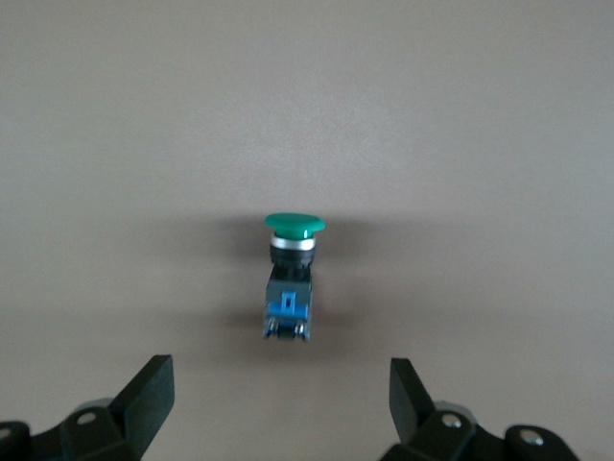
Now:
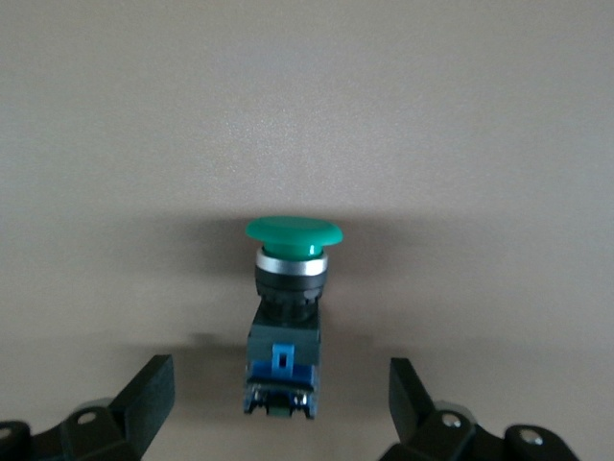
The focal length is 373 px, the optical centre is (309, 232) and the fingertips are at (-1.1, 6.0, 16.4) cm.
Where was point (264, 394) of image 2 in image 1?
[276, 325]
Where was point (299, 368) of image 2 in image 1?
[298, 307]
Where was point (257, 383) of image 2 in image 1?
[272, 317]
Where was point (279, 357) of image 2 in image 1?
[286, 300]
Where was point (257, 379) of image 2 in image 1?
[272, 315]
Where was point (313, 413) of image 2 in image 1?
[307, 338]
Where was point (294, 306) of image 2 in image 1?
[295, 269]
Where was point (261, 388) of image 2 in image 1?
[275, 320]
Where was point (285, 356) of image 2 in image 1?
[290, 300]
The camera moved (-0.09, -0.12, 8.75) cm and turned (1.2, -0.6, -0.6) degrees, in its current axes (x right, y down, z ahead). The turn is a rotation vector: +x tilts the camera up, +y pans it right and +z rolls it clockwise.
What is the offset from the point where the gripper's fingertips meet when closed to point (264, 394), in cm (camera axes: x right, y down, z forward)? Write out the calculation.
In image 1: (276, 325)
Lens distortion: small
Corrected for the turn = (276, 325) rotated by (-1.2, 0.6, 0.6) degrees = (279, 333)
Disparity in y = 333 − 394 = -61 px
Pixels from centre = 333 − 232 = 101 px
Depth = (focal length × move down − pixels from centre × move ahead) ÷ disparity = (373 × (-0.12) − 101 × 8.75) ÷ (-61) = (-44.76 − 883.75) ÷ (-61) = -928.51 ÷ (-61) = 15.2 cm
Right of the camera = (x − centre x) × depth ÷ focal length = (264 − 309) × 15.2 ÷ 373 = -1.8 cm
Down from the camera = (y − centre y) × depth ÷ focal length = (394 − 232) × 15.2 ÷ 373 = 6.6 cm
From the fingertips = (right, down, depth) − fingertips = (-1.8, 6.6, 15.2) − (-1.1, 6.0, 16.4) = (-0.7, 0.6, -1.2) cm
Between the fingers? yes
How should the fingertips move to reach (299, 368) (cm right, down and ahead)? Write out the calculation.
In image 1: (298, 307)
Lens distortion: small
Corrected for the turn = (298, 307) rotated by (-1.2, 0.6, 0.6) degrees = (301, 315)
Disparity in y = 315 − 368 = -53 px
Pixels from centre = 315 − 232 = 83 px
Depth = (focal length × move down − pixels from centre × move ahead) ÷ disparity = (373 × (-0.12) − 83 × 8.75) ÷ (-53) = (-44.76 − 726.25) ÷ (-53) = -771.01 ÷ (-53) = 14.5 cm
Right of the camera = (x − centre x) × depth ÷ focal length = (299 − 309) × 14.5 ÷ 373 = -0.4 cm
Down from the camera = (y − centre y) × depth ÷ focal length = (368 − 232) × 14.5 ÷ 373 = 5.3 cm
From the fingertips = (right, down, depth) − fingertips = (-0.4, 5.3, 14.5) − (-1.1, 6.0, 16.4) = (0.7, -0.7, -1.9) cm
Between the fingers? yes
